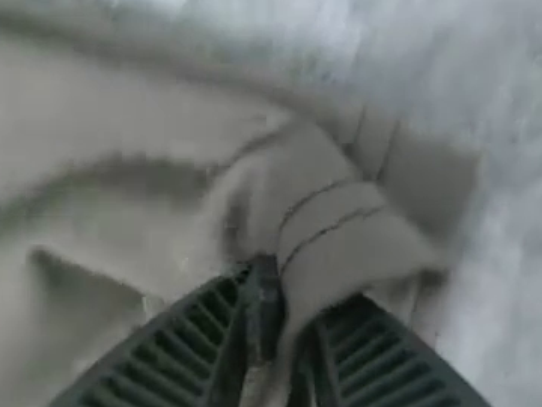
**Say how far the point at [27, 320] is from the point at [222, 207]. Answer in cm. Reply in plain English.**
The vector from the point at [27, 320] to the point at [222, 207] has a length of 5.2 cm.

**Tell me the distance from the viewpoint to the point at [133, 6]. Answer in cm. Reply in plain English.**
Looking through the camera, the point at [133, 6] is about 15.3 cm away.

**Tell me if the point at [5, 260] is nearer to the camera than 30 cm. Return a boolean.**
true

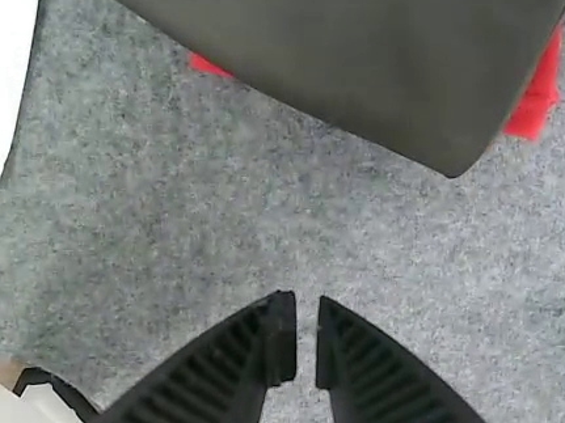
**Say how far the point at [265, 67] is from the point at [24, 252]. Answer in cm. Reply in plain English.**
The vector from the point at [265, 67] to the point at [24, 252] has a length of 13.6 cm.

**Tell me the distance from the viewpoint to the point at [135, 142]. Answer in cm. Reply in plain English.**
Looking through the camera, the point at [135, 142] is about 24.5 cm away.

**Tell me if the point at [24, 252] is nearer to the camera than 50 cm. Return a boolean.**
true

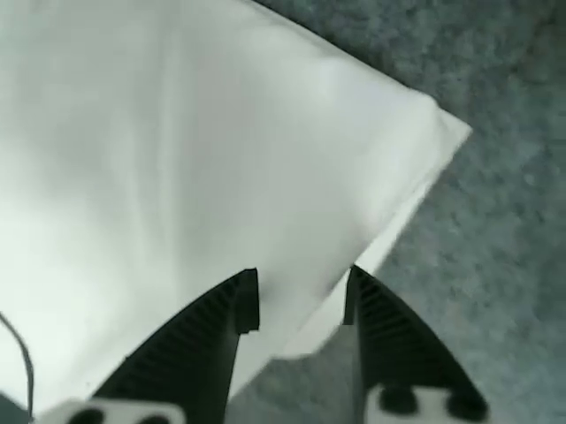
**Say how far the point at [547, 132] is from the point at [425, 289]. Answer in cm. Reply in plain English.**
The vector from the point at [547, 132] to the point at [425, 289] has a length of 6.1 cm.

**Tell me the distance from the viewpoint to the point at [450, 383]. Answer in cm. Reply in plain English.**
Looking through the camera, the point at [450, 383] is about 8.2 cm away.

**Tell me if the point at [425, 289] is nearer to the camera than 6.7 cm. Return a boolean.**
false

